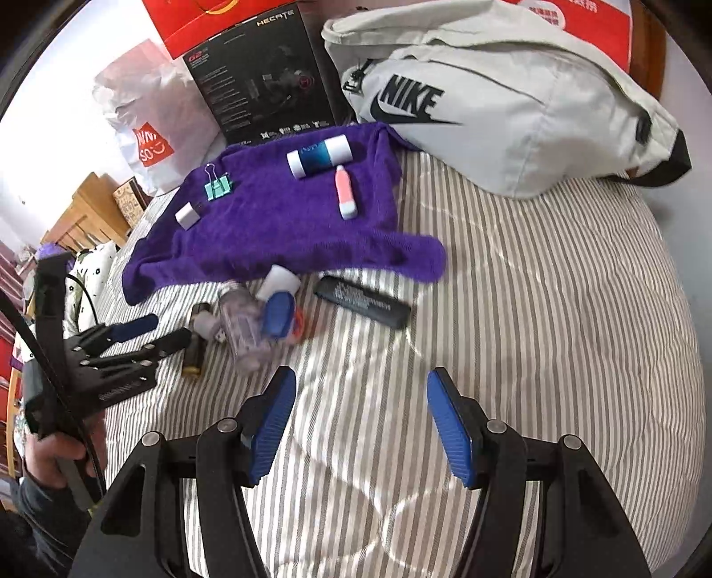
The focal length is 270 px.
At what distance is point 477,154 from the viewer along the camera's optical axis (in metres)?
0.218

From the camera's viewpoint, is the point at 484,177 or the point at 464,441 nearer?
the point at 464,441

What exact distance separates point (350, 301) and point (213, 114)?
1.413 feet

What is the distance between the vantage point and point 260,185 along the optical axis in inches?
12.95

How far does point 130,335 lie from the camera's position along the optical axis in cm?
20.0

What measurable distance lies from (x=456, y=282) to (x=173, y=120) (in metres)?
0.484

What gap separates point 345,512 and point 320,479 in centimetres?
3.0

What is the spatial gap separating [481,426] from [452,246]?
7.10 inches

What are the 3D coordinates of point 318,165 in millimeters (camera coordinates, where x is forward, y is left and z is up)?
(294, 51, 163)

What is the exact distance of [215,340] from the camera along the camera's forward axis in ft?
0.763

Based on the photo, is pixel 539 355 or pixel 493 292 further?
pixel 493 292

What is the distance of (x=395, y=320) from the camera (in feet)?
0.644

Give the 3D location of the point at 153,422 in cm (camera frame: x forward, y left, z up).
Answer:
(20.2, 21.5, -12.3)

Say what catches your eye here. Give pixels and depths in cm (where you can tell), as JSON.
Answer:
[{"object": "pale grey Nike bag", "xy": [503, 111], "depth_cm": 16.3}, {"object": "white cap", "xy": [278, 281], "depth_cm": 21.5}, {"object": "bed", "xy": [556, 276], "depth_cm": 19.3}, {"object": "clear plastic bottle", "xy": [243, 325]}, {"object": "black flat case", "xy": [363, 301], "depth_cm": 20.8}, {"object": "purple towel", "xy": [276, 222], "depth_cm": 28.3}]

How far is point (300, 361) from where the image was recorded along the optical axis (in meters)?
0.206

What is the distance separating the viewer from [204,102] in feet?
1.059

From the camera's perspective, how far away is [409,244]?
0.192 metres

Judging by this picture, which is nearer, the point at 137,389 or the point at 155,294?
the point at 137,389
